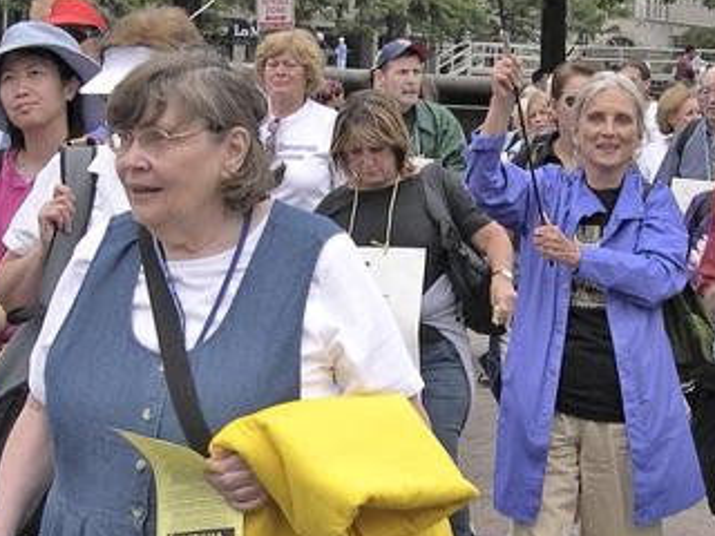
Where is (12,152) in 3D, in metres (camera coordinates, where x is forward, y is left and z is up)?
(5.61, 0.87, 0.29)

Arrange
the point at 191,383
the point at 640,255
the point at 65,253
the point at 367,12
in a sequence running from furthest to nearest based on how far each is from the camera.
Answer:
the point at 367,12
the point at 640,255
the point at 65,253
the point at 191,383

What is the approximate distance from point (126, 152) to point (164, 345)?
0.32m

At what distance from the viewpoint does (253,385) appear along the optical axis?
3.39 meters

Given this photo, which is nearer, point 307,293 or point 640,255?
point 307,293

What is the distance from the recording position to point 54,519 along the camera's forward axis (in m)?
3.60

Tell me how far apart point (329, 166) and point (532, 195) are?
1170mm

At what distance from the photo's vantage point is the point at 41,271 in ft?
17.2

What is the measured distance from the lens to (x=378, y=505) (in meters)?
3.15

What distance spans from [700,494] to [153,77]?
9.95ft

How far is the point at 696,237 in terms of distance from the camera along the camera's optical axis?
8382 mm

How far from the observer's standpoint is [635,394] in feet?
19.5

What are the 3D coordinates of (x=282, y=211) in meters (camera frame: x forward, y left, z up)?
(3.56, 0.12, 0.09)

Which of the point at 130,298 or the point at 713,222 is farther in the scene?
the point at 713,222

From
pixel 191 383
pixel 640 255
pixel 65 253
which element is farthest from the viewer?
pixel 640 255

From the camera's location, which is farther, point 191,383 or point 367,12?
point 367,12

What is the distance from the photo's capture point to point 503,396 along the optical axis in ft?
20.0

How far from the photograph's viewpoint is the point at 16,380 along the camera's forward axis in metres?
4.34

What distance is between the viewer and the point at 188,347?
11.3 ft

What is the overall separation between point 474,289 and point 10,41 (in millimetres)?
1970

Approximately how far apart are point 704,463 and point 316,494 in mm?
5247

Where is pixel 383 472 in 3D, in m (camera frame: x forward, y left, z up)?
(3.17, -0.04, -0.29)

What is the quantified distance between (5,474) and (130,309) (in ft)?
1.66
